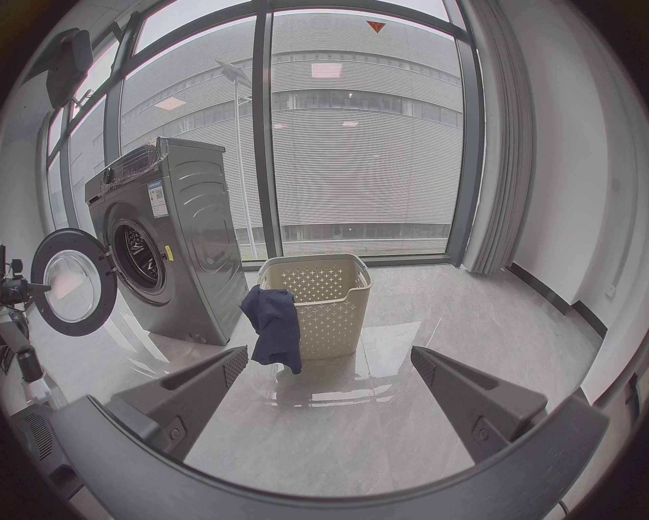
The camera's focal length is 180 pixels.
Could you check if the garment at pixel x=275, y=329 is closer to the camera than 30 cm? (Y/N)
N
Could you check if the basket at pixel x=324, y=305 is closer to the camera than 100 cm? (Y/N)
Y
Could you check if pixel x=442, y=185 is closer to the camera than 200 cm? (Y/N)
Y
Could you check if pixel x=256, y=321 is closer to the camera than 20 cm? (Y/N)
N
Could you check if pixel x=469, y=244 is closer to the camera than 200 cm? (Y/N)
Y
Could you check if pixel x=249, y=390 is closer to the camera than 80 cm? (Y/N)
Y
